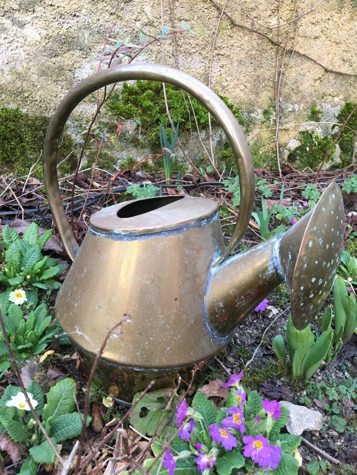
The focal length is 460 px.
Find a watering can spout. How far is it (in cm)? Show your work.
Pixel: (280, 265)
Edges: (207, 322), (342, 224)
Size in pixels = √((342 - 207)² + (322 - 224)²) = 167 px
Physical size ≈ 19.3 cm
Depth = focal length · physical size / size in pixels = 460 · 19.3 / 167 = 53.2 cm
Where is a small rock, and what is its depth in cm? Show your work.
Pixel: (302, 418)
Edges: (280, 403), (321, 426)
Size in pixels = √((321 - 280)² + (426 - 403)²) = 47 px
Physical size ≈ 6.7 cm
Depth = focal length · physical size / size in pixels = 460 · 6.7 / 47 = 65.6 cm
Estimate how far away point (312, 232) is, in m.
0.491
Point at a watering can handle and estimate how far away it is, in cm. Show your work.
Pixel: (149, 75)
Edges: (46, 137), (246, 141)
Size in pixels = √((246 - 46)² + (141 - 137)²) = 200 px
Physical size ≈ 25.0 cm
Depth = focal length · physical size / size in pixels = 460 · 25.0 / 200 = 57.5 cm
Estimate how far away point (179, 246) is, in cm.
58.4
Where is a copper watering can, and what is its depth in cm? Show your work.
Pixel: (179, 260)
Edges: (57, 301), (343, 208)
Size in pixels = √((343 - 57)² + (301 - 208)²) = 301 px
Physical size ≈ 37.7 cm
Depth = focal length · physical size / size in pixels = 460 · 37.7 / 301 = 57.6 cm
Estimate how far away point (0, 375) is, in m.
0.687
